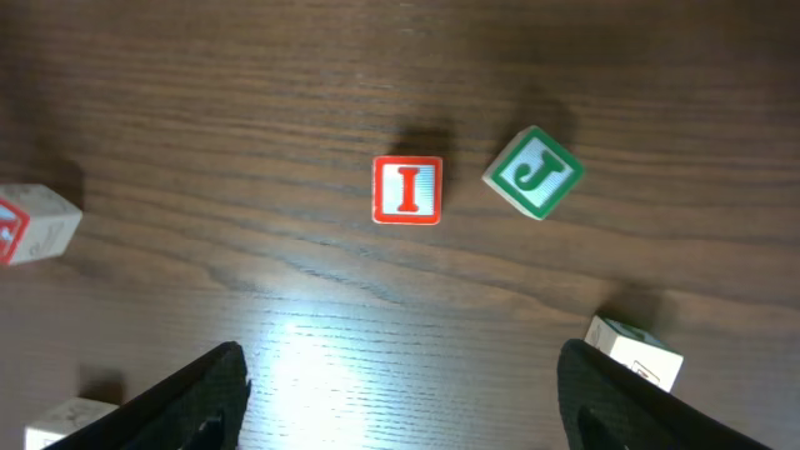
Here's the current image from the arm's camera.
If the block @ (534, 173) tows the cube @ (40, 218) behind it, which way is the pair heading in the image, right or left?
Right.

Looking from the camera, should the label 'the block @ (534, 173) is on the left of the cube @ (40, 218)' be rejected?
Yes.

